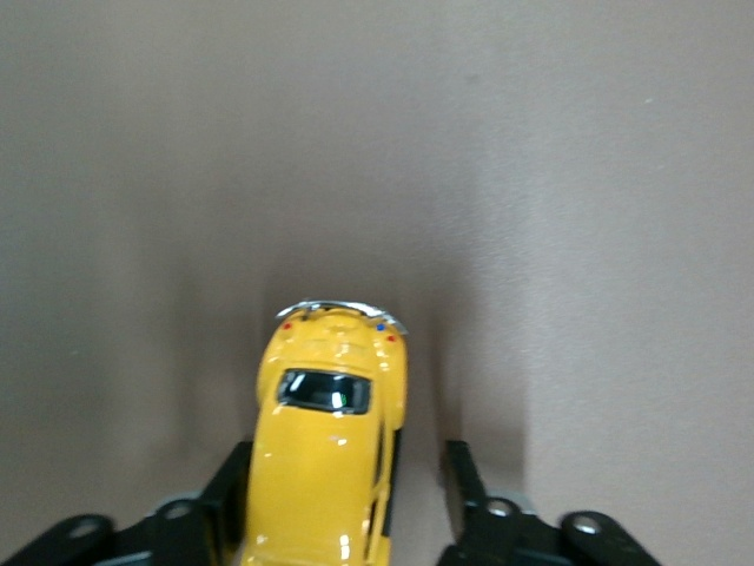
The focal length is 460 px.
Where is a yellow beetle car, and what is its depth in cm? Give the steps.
Position in the image: (331, 382)
Opposite edges: (255, 430), (398, 442)
Size in the image = sqrt((398 - 255)^2 + (442 - 430)^2) = 144 px
Real size ≈ 4.0 cm
Depth = focal length * real size / size in the image = 460 * 4.0 / 144 = 12.8 cm
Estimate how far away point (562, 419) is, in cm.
14.1
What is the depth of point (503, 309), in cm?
14.1
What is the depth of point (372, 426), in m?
0.12
